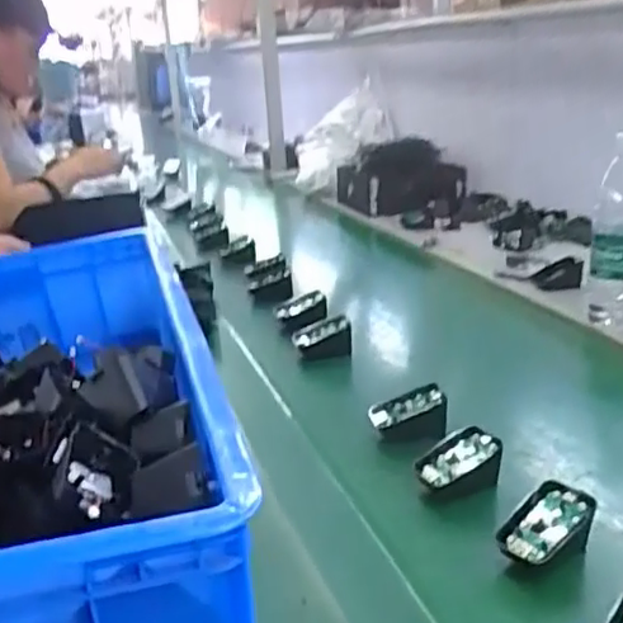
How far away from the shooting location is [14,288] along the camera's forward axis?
0.926 metres

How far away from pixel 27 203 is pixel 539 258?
1.109 meters

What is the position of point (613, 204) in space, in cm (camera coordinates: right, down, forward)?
(37.0, -13.0, 93.1)

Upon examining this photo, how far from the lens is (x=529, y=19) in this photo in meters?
1.769

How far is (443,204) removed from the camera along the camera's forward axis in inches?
65.00

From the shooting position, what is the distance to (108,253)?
91.0 centimetres

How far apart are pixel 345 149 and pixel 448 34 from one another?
1.321 feet

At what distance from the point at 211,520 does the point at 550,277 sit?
857 millimetres

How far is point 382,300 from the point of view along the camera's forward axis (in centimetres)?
165.0

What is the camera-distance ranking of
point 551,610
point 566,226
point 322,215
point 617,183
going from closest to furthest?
1. point 551,610
2. point 617,183
3. point 566,226
4. point 322,215

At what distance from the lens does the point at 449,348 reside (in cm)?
170.0

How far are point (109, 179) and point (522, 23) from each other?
1.110 metres

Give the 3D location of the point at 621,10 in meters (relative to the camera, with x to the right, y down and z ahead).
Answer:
(0.727, -0.705, 1.802)

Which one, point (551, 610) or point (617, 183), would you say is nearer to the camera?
point (551, 610)

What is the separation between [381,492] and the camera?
62.8 cm

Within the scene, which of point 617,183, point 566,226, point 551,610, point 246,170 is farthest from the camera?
point 246,170

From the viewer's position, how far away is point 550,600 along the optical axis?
504 millimetres

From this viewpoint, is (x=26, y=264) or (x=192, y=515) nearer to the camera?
(x=192, y=515)

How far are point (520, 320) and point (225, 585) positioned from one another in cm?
124.6

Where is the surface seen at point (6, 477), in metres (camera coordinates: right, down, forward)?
(-0.168, 0.092, 0.421)

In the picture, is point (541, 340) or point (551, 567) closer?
point (551, 567)

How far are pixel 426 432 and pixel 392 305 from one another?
37.55 inches

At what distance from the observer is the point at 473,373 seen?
1.702 m
